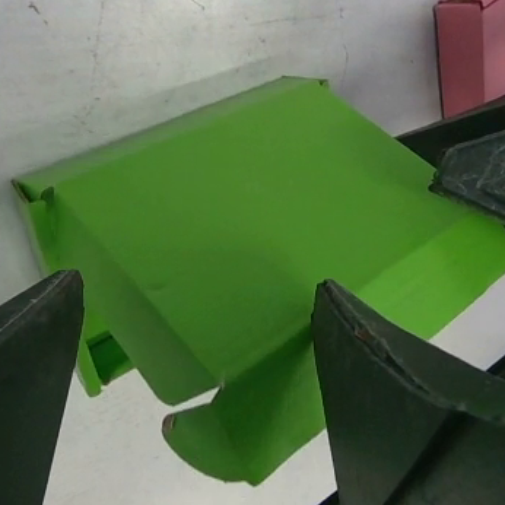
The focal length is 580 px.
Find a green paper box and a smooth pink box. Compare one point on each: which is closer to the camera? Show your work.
Green paper box: pixel (203, 226), depth ~ 16.6 cm
Smooth pink box: pixel (495, 22), depth ~ 29.8 cm
Compare the depths: 16.6 < 29.8
Answer: green paper box
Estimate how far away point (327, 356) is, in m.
0.126
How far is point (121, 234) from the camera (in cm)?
16.2
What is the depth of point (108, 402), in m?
0.243
